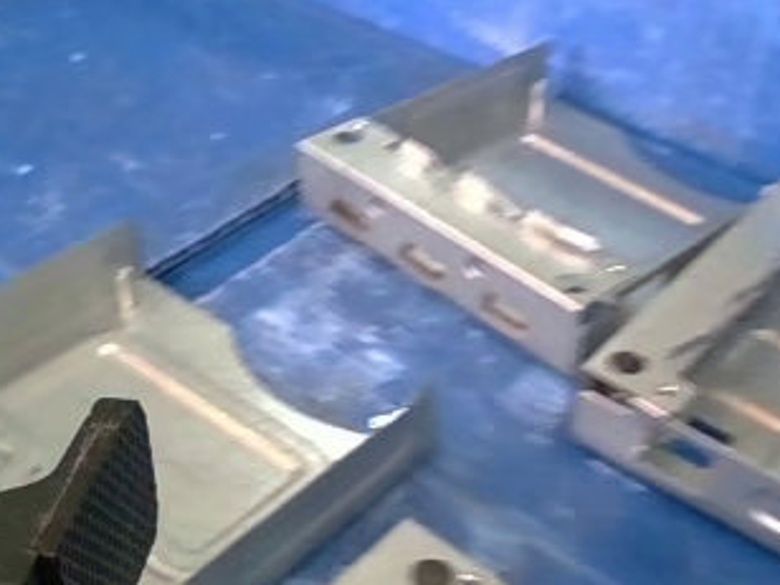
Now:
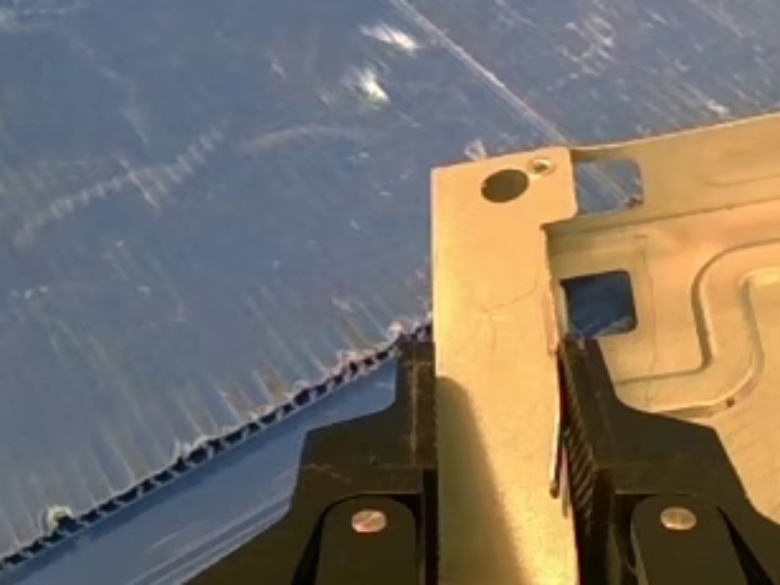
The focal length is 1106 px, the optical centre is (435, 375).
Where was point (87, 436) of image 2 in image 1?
out of view
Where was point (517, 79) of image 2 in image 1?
out of view
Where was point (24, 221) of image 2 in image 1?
out of view
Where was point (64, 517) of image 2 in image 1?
out of view
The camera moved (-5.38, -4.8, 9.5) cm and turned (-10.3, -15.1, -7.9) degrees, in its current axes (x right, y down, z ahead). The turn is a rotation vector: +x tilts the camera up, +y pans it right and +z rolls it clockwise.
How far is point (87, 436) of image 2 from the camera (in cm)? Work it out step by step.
Match in image 1: out of view, so can't triangulate
Depth ≈ 19.6 cm
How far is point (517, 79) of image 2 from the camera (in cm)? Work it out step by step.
Match in image 1: out of view, so can't triangulate
Depth ≈ 24.7 cm
